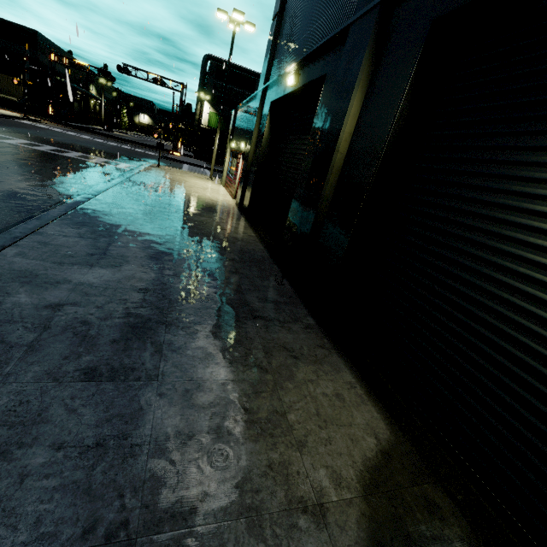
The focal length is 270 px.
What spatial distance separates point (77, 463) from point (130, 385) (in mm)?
744

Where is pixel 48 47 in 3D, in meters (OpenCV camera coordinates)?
(-34.58, -34.72, 42.00)

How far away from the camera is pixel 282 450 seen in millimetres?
2400

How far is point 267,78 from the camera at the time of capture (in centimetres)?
1098

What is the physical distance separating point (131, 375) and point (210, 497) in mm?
1372

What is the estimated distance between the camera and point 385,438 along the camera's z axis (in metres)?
2.80

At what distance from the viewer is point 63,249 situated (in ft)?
15.6

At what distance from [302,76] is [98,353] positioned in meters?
8.24

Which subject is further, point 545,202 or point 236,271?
point 236,271

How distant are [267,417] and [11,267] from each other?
4128mm

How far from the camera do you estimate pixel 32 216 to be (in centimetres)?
626

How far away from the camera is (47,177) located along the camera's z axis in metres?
10.2

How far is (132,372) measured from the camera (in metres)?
2.77

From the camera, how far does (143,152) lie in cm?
3222

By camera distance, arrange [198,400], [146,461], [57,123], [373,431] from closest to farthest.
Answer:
[146,461] → [198,400] → [373,431] → [57,123]

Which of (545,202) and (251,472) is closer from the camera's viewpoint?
(251,472)

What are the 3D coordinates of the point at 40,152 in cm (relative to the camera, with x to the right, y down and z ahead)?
(-1249, -648, 1466)

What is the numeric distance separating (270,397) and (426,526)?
1594mm

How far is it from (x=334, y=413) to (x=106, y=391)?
2.27 meters

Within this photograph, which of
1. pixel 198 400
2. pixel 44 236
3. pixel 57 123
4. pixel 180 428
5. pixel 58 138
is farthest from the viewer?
pixel 57 123

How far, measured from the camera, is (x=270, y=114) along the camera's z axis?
1060cm

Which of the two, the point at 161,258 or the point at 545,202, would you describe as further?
the point at 161,258

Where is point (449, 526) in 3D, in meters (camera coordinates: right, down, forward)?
(1.39, 2.01, 2.17)
